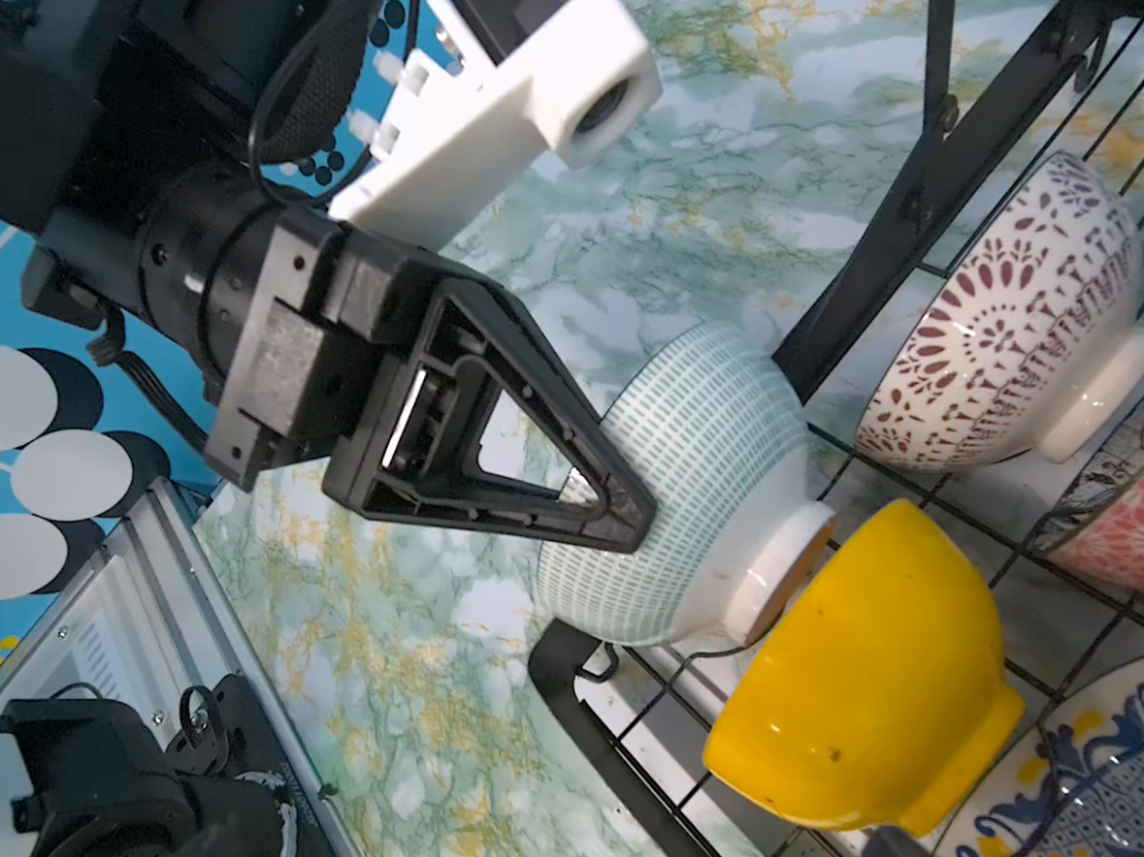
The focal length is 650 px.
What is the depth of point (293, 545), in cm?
44.6
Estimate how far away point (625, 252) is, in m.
0.420
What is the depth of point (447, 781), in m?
0.336
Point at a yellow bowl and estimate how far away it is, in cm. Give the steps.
Location: (873, 711)
Endpoints: (788, 820), (978, 571)
Span in the image = √((978 − 788)² + (820 − 571)²) = 313 px
Physical span ≈ 9.2 cm
Depth = focal length × physical span ÷ span in the image = 650 × 9.2 ÷ 313 = 19.1 cm
